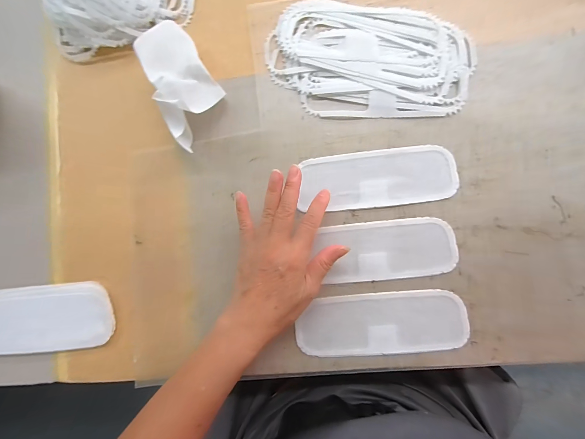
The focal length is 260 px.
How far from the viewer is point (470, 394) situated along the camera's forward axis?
0.371 metres

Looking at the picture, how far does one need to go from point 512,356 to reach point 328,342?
0.200 metres

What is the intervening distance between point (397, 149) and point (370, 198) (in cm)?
6.8

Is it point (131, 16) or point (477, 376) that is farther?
point (477, 376)

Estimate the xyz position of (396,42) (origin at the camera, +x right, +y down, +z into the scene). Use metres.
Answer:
(0.124, -0.211, 0.309)

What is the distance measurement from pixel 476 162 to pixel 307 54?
23.8 centimetres

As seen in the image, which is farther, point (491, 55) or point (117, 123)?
point (117, 123)

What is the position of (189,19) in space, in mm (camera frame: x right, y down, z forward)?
(-135, -261, 339)

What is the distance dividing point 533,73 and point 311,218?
310 millimetres

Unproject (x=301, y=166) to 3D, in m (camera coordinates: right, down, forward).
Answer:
(0.012, -0.065, 0.317)

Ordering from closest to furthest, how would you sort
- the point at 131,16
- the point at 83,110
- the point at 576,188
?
the point at 576,188 < the point at 131,16 < the point at 83,110

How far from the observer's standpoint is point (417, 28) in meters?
0.309

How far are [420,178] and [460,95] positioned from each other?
0.109 meters

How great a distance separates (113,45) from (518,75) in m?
0.497

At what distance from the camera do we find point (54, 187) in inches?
13.24

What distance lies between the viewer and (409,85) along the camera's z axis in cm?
30.6

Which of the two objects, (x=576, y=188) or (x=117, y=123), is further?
(x=117, y=123)

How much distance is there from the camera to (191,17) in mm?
339

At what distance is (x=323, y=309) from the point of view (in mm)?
302

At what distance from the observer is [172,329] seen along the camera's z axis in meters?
0.316

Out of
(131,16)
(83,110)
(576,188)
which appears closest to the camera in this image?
(576,188)

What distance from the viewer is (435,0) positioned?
1.048 feet

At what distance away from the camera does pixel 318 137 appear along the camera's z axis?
321 millimetres
